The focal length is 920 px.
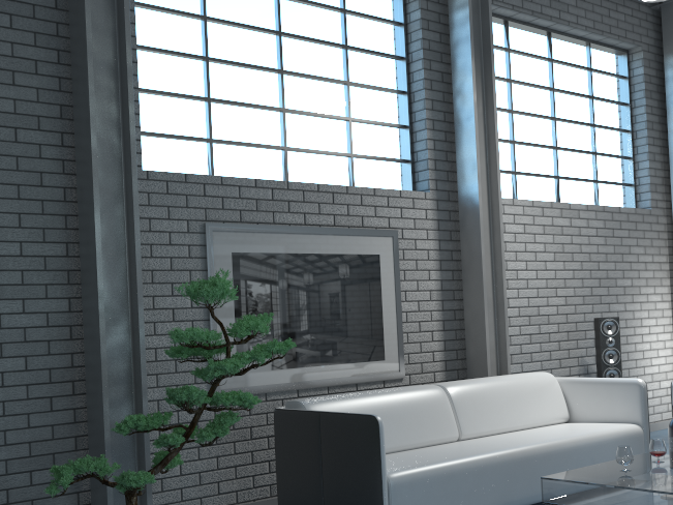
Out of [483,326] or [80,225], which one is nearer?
[80,225]

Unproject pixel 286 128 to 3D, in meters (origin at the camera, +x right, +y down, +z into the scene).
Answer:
(-0.32, -0.80, 6.05)

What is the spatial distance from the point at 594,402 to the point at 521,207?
185cm

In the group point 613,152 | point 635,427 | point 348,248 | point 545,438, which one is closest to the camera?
point 545,438

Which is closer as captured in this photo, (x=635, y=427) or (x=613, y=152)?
(x=635, y=427)

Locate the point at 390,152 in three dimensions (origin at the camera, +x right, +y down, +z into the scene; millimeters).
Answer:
(387, -710, 6592)

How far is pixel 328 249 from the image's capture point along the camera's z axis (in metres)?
5.89

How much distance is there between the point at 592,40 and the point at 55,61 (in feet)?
16.4

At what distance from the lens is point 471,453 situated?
471 centimetres

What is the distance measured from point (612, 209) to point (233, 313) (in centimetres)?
395

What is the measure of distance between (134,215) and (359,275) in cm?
175

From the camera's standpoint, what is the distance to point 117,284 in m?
4.78

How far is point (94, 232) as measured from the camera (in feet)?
15.3

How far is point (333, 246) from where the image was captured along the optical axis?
19.4ft

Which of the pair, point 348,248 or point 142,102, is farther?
point 348,248

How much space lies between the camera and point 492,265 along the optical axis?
6.55 m

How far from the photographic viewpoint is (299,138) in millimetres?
6106

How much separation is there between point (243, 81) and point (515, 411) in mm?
2691

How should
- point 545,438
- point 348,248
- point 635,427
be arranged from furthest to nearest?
point 348,248
point 635,427
point 545,438

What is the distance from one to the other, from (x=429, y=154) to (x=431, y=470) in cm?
276

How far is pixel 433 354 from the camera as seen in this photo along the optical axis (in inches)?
252

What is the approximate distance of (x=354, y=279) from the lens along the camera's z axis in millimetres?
6004

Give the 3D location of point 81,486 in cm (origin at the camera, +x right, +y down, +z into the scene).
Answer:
(-132, 122, 477)
